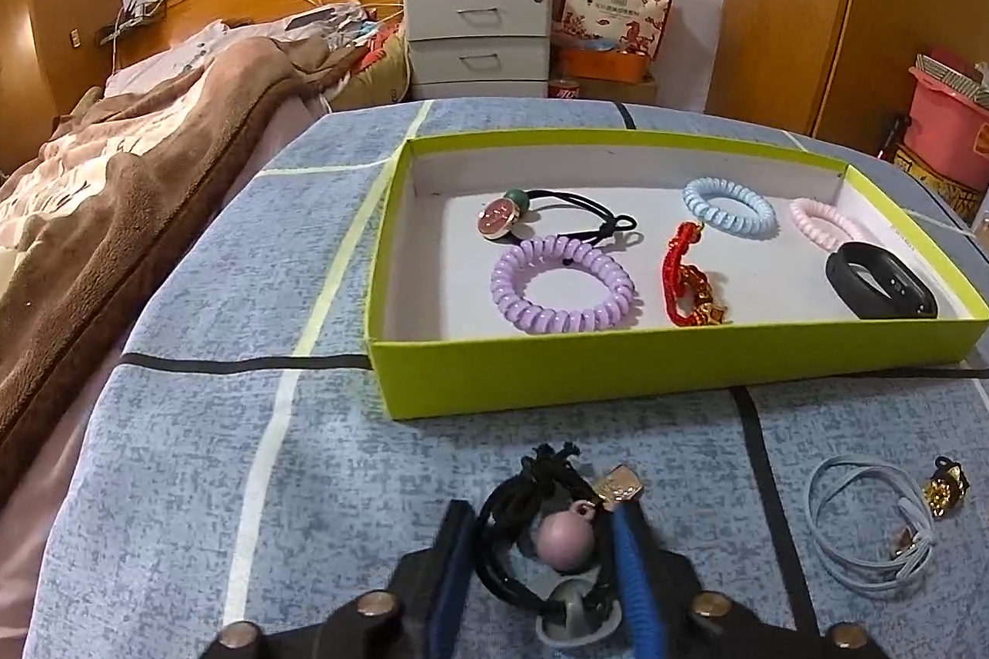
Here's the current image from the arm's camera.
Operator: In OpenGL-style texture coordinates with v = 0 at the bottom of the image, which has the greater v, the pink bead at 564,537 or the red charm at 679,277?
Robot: the red charm
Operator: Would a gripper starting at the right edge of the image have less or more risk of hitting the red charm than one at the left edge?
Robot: more
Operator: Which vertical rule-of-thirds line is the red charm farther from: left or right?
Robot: left
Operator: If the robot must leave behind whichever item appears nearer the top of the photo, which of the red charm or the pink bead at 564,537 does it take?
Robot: the pink bead
